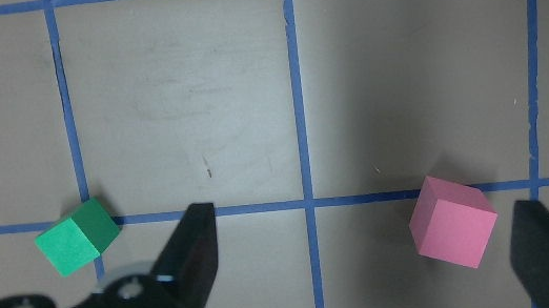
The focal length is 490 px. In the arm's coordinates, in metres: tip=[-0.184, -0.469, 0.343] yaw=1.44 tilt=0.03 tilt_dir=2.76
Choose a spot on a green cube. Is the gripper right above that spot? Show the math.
Green cube: at (78, 240)
Spot straight below the gripper: (344, 72)
Offset right in the picture ≈ -0.259 m
Offset up in the picture ≈ -0.154 m
Picture right, in the arm's axes = (cos(yaw), sin(yaw)) = (cos(1.44), sin(1.44)) = (0.130, 0.991)
Picture up, in the arm's axes = (-sin(yaw), cos(yaw)) = (-0.991, 0.130)
Move = offset right · picture right + offset up · picture up = -0.259 · (0.130, 0.991) + (-0.154) · (-0.991, 0.130) = (0.119, -0.277) m
Target = tip + move = (-0.184, -0.469) + (0.119, -0.277) = (-0.065, -0.746) m
Length of the move = √(0.119² + (-0.277)²) = 0.301 m
Lined up (within 0.02 m)? 0.301 ≥ 0.02, so no
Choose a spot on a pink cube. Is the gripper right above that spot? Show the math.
Pink cube: at (453, 217)
Spot straight below the gripper: (344, 72)
Offset right in the picture ≈ 0.099 m
Offset up in the picture ≈ -0.129 m
Picture right, in the arm's axes = (cos(yaw), sin(yaw)) = (cos(1.44), sin(1.44)) = (0.130, 0.991)
Picture up, in the arm's axes = (-sin(yaw), cos(yaw)) = (-0.991, 0.130)
Move = offset right · picture right + offset up · picture up = 0.099 · (0.130, 0.991) + (-0.129) · (-0.991, 0.130) = (0.141, 0.081) m
Target = tip + move = (-0.184, -0.469) + (0.141, 0.081) = (-0.043, -0.388) m
Length of the move = √(0.141² + 0.081²) = 0.163 m
Lined up (within 0.02 m)? 0.163 ≥ 0.02, so no
